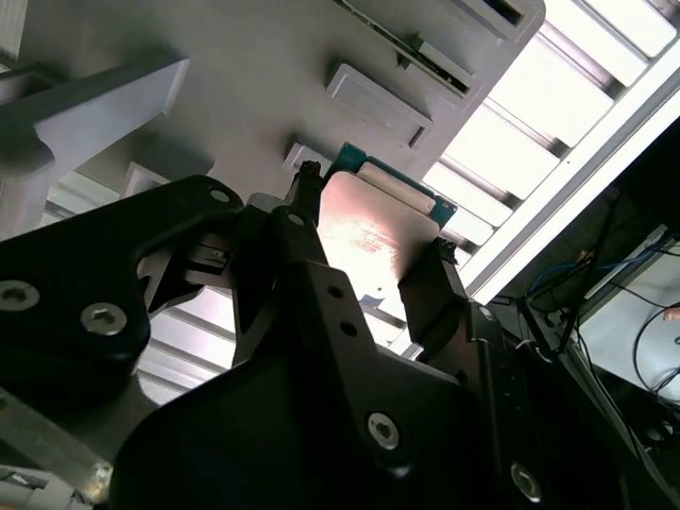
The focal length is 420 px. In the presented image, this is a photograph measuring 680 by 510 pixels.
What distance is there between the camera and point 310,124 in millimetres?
232

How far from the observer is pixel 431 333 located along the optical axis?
0.131 metres

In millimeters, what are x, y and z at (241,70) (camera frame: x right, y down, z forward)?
(-50, -95, 218)

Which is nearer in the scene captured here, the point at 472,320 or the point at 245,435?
the point at 245,435

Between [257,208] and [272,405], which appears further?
[257,208]

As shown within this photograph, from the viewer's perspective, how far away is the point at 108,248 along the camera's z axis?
0.252 ft

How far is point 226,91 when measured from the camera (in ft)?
0.733

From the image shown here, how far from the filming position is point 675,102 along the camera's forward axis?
229 millimetres

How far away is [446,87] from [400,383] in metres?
0.164

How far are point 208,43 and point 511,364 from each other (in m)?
0.204

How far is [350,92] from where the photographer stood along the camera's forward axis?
0.213 metres

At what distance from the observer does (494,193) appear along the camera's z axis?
0.262 m

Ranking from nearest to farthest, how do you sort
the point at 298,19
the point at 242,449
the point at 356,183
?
the point at 242,449 → the point at 356,183 → the point at 298,19

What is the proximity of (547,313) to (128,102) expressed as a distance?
1325 millimetres

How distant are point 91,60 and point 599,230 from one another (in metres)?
1.353

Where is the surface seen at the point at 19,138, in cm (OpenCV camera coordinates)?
(-8.1, -2.9, 10.6)

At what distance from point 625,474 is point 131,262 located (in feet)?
0.334

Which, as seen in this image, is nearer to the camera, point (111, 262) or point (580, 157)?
point (111, 262)

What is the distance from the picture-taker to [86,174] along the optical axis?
9.97 inches

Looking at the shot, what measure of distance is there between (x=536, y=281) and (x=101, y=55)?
4.441ft

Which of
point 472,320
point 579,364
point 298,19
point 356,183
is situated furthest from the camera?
point 579,364

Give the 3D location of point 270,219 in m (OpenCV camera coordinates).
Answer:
(-0.017, -0.009, 0.109)

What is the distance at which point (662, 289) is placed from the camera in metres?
1.158
